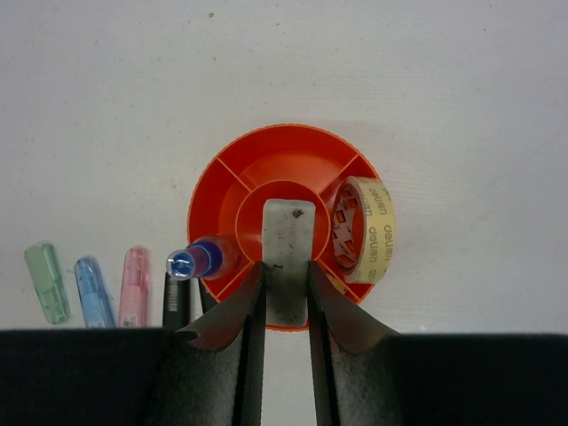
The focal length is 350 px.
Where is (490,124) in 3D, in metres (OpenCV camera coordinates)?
(0.191, -0.090, 0.331)

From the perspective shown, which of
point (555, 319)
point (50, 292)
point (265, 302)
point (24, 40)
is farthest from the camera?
point (24, 40)

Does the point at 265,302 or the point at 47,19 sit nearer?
the point at 265,302

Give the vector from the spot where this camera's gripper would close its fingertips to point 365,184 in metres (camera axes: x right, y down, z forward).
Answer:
(0.050, -0.040, 0.080)

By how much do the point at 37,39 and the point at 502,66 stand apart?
0.487 metres

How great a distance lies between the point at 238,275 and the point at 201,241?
0.161 feet

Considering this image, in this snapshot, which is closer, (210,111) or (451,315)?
(451,315)

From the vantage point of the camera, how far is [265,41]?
1.165 feet

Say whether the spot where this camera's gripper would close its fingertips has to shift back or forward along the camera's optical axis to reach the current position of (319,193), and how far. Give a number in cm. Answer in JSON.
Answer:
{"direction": "forward", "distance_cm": 9.9}

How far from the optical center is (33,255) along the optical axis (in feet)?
1.176

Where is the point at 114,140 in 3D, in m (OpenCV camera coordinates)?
(-0.186, -0.082, 0.366)

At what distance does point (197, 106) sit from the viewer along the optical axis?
1.179 ft

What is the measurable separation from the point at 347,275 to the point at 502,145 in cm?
21.4

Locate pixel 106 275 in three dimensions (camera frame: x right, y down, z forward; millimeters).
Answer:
(-193, 60, 362)

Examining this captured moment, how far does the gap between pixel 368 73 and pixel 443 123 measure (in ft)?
0.289

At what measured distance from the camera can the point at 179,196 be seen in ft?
1.172

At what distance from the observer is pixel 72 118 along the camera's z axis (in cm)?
37.2

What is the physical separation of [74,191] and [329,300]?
0.365m

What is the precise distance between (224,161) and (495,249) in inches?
10.30

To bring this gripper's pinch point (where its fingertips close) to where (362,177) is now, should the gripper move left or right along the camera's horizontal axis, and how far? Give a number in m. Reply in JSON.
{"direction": "right", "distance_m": 0.054}

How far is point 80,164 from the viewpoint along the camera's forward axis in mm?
369

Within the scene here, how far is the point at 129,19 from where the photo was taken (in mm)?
370

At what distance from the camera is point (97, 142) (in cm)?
36.8

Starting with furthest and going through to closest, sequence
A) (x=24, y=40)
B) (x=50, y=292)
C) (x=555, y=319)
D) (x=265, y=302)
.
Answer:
(x=24, y=40) > (x=50, y=292) > (x=555, y=319) > (x=265, y=302)

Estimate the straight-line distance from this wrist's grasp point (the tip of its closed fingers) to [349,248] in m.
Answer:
0.131

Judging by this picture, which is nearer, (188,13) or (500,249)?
(500,249)

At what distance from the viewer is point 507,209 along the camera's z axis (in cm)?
32.7
